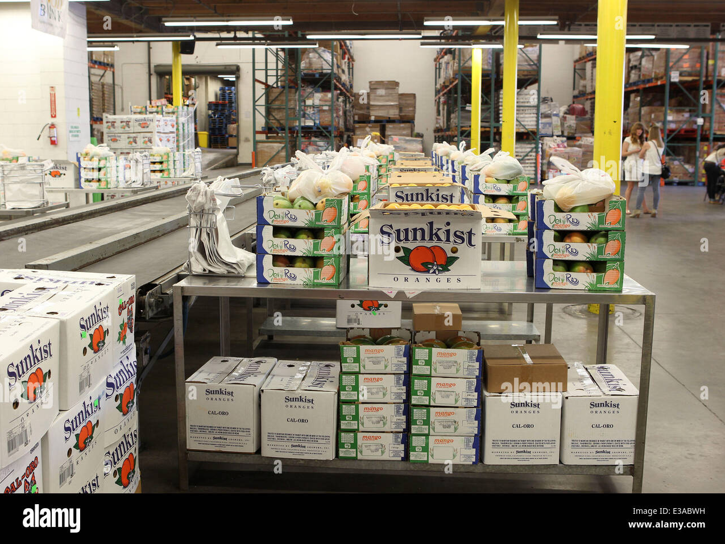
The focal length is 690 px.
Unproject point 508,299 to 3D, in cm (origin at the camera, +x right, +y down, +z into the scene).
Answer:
(56, 11, 263)

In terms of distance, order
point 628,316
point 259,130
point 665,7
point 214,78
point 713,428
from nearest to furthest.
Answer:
point 713,428 < point 628,316 < point 665,7 < point 259,130 < point 214,78

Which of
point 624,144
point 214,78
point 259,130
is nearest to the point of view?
point 624,144

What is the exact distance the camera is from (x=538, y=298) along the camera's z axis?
8.69 ft

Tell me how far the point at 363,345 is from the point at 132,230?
242cm

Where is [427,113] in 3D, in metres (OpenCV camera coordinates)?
(2.08, -5.04, 21.93)

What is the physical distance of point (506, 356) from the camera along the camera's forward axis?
9.47 ft

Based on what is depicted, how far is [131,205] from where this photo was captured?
662cm

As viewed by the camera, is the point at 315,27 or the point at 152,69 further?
the point at 152,69

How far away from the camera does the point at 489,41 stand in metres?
13.9

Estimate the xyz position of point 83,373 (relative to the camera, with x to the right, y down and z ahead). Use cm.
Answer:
(-80, 29, 197)

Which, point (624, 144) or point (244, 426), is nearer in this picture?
point (244, 426)

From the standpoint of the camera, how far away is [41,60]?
36.9 feet

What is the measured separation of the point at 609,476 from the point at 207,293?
76.3 inches

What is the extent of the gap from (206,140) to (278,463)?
22385mm

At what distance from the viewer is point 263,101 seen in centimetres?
2143

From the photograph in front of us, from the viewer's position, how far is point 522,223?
15.0ft

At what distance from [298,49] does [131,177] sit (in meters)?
8.75

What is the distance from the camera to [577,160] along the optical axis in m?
17.2

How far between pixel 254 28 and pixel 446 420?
13.3 metres

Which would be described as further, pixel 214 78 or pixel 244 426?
pixel 214 78

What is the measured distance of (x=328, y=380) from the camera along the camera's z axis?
9.63 ft

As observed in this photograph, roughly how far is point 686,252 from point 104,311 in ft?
26.9
